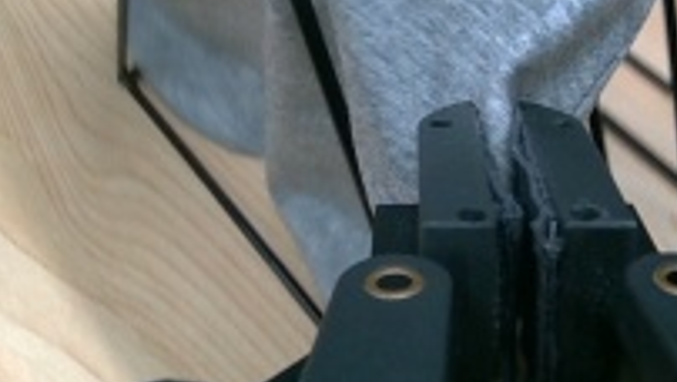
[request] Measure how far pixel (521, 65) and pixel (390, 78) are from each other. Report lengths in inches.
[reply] 0.9 inches
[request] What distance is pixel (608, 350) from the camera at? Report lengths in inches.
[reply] 3.0 inches
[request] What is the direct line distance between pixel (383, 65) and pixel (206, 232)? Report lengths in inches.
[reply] 5.1 inches
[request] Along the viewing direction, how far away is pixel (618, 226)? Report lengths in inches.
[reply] 2.9 inches
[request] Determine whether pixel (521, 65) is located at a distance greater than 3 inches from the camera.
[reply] yes
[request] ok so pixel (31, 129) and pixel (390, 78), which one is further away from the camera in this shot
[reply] pixel (31, 129)
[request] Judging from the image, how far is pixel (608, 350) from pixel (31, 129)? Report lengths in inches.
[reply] 9.3 inches
